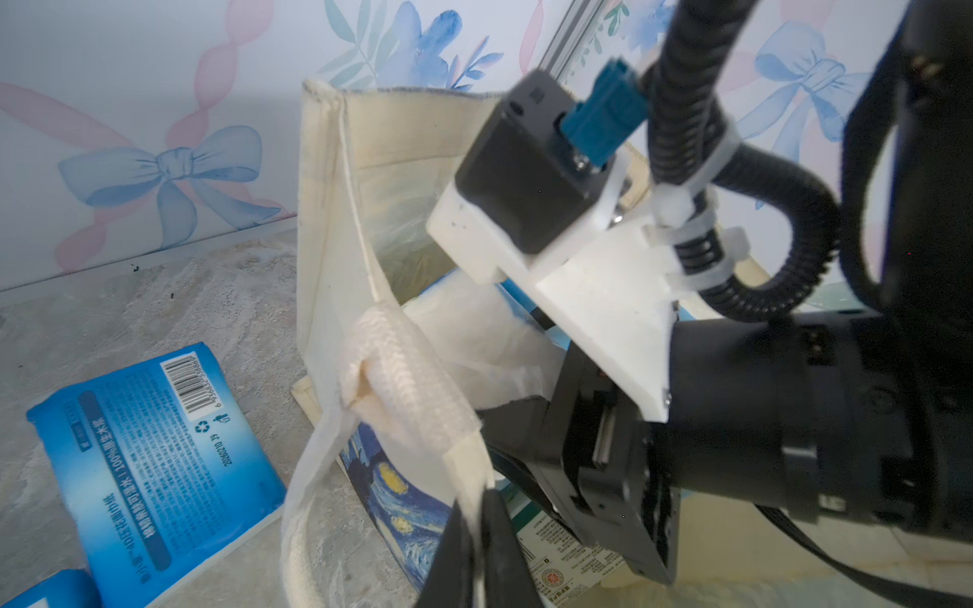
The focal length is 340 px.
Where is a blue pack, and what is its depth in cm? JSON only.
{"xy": [167, 476], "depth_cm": 20.8}
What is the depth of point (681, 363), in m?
0.109
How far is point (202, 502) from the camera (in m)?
0.210
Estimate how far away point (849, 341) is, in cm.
9.3
